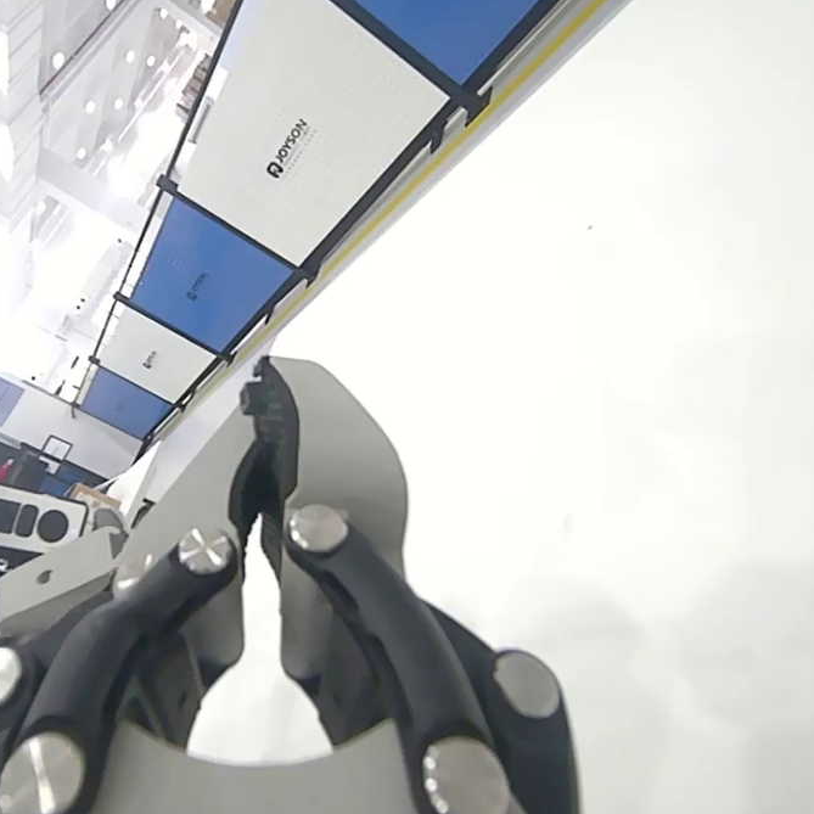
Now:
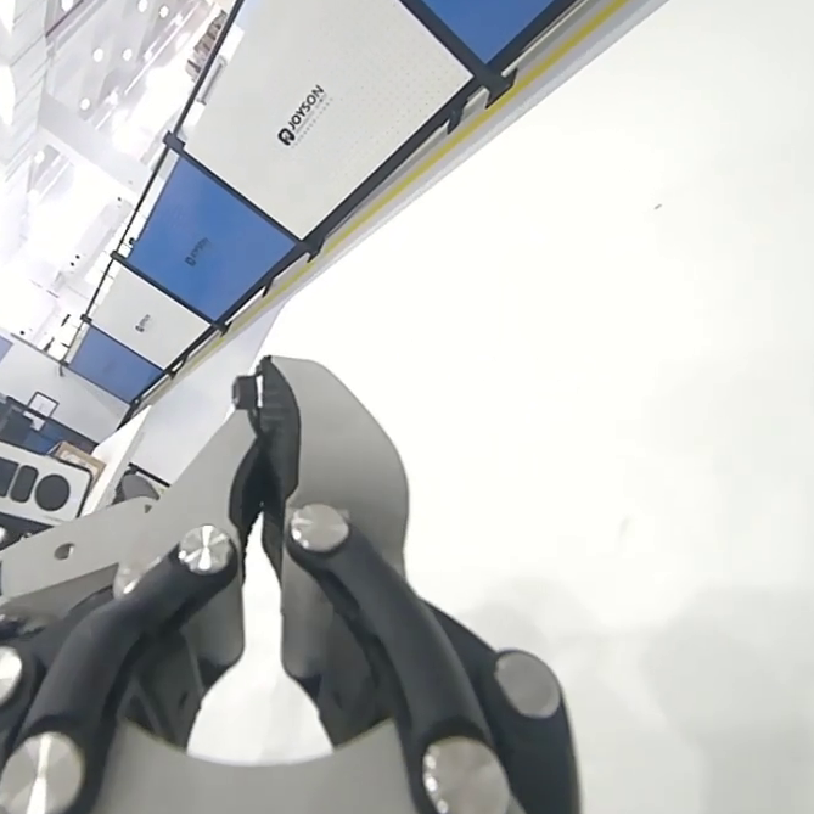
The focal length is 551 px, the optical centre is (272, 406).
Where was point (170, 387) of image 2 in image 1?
[181, 421]
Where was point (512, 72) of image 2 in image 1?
[488, 90]
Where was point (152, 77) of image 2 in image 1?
[143, 123]
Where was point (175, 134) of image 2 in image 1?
[168, 176]
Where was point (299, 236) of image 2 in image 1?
[296, 263]
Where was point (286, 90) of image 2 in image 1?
[271, 126]
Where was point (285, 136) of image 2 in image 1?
[273, 169]
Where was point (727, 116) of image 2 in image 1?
[650, 135]
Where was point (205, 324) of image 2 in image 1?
[210, 356]
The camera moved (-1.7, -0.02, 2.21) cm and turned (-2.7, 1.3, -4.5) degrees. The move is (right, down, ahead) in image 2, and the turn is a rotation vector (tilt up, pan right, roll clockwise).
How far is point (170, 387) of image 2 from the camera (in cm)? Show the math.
In image 1: (181, 421)
Lens distortion: small
Without the rotation = (181, 421) rotated by (2.7, -1.3, 4.5) degrees = (168, 387)
Disparity in x = 168 - 170 = -2 px, too small to triangulate
Depth ≈ 496.2 cm
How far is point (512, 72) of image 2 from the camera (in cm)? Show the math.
In image 1: (488, 90)
Lens distortion: small
Without the rotation = (488, 90) rotated by (2.7, -1.3, 4.5) degrees = (505, 76)
Disparity in x = 505 - 512 = -7 px, too small to triangulate
Depth ≈ 224.1 cm
